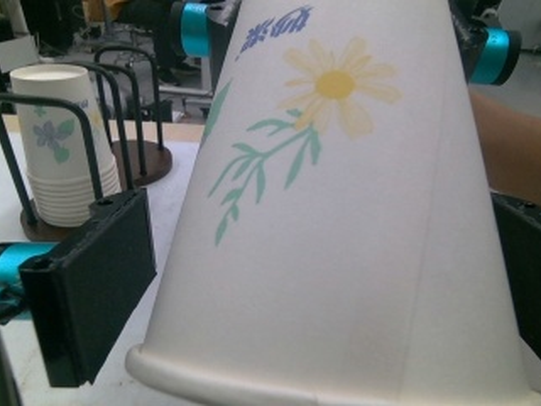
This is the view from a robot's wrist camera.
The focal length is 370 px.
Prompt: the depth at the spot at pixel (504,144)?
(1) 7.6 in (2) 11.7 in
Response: (2)

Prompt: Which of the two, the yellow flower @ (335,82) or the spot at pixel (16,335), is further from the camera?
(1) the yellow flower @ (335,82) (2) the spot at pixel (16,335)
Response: (2)

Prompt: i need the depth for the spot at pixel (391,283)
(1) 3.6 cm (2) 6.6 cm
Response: (2)

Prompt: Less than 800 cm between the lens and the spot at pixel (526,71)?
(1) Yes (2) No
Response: (1)

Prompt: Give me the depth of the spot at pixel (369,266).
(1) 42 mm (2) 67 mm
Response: (2)

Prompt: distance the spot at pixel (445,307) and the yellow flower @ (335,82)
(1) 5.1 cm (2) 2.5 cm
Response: (1)

